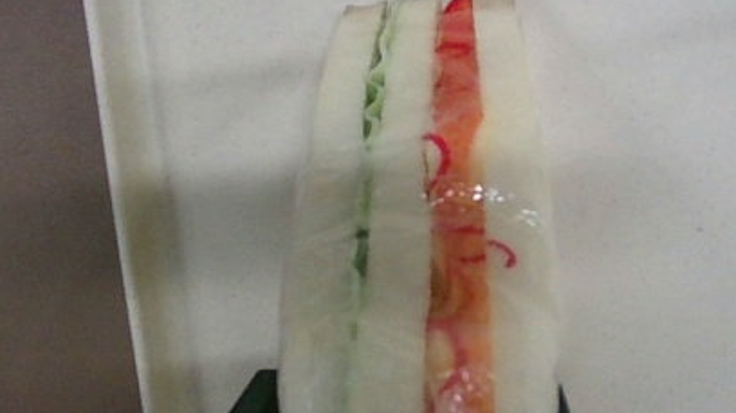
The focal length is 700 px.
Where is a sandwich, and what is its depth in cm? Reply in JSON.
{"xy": [421, 293], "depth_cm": 12.7}
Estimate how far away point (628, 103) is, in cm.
19.6
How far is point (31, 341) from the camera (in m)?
0.214
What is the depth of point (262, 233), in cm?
20.4
